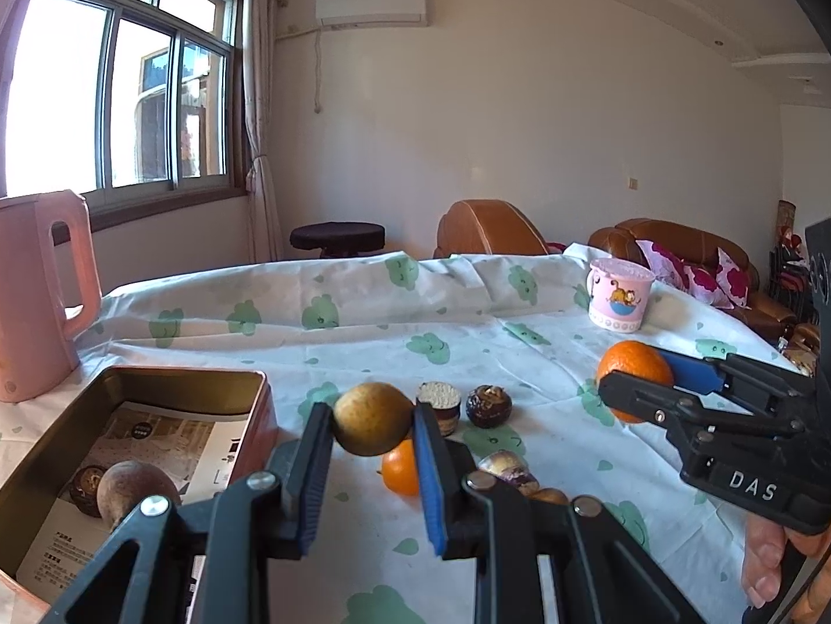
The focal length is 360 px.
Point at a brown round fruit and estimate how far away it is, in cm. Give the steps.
Position in the image: (373, 415)
Endpoints: (335, 419), (411, 419)
Apparent span = 411 − 335 = 76 px
True span ≈ 2.5 cm
Depth = focal length × true span / apparent span = 360 × 2.5 / 76 = 11.8 cm
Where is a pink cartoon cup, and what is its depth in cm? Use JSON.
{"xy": [619, 284], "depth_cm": 38.2}
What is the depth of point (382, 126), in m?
2.23
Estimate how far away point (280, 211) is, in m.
2.49
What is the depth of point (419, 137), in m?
2.23
